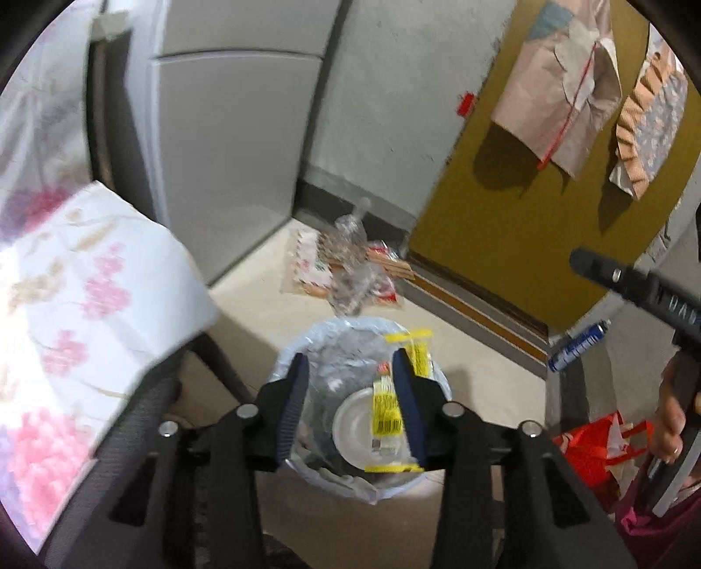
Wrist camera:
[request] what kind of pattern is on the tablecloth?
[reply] it has a floral pattern on a white background.
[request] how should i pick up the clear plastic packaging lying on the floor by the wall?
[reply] pinch a loose bit of the plastic firmly and lift slowly so nothing spills out.
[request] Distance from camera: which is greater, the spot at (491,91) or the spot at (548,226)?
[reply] spot at (548,226)
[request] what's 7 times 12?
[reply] 7 times 12 is 84.
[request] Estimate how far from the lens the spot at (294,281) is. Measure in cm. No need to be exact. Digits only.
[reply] 76
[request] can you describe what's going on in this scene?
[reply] a dark two-fingered gripper is held over a lined bin with some trash in it, on a pale tiled floor. there's a covered table on the left, a grey cabinet or fridge behind it, and some fabric items hanging on the right. a hand is holding a similar dark tool at the right edge.
